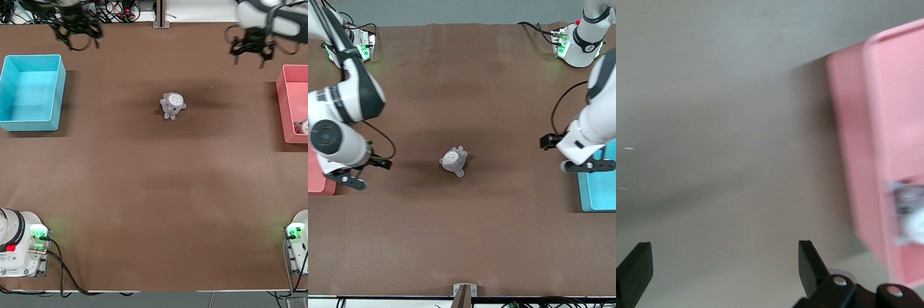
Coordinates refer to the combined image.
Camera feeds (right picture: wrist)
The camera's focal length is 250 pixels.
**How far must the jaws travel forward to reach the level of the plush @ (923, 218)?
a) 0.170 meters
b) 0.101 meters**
a

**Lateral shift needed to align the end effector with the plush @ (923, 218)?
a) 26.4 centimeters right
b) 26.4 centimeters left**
a

